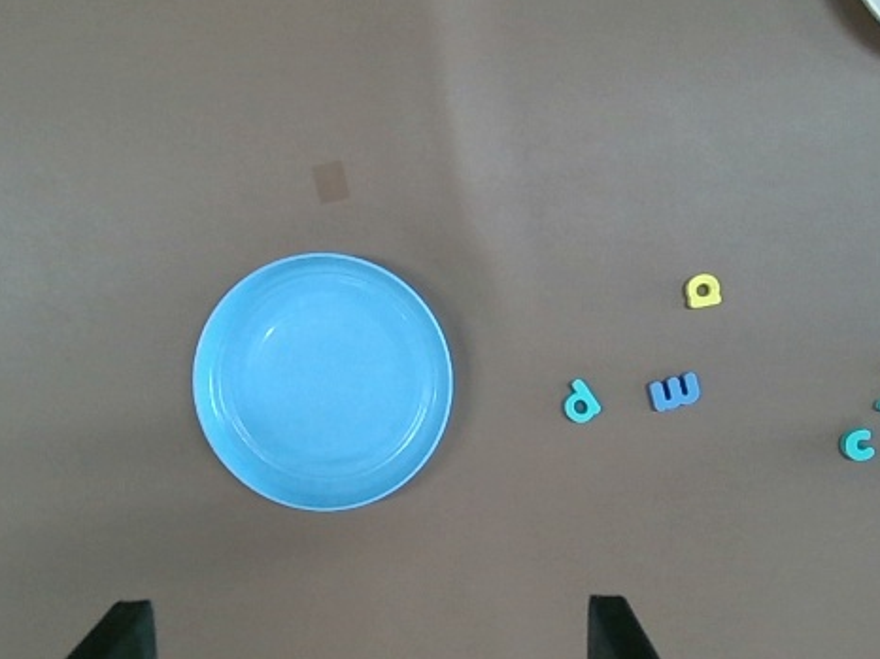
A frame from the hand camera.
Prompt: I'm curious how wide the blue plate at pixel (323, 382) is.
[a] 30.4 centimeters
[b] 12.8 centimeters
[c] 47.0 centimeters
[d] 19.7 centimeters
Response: d

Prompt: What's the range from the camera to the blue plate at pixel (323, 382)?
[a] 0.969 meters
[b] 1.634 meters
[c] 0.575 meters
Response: c

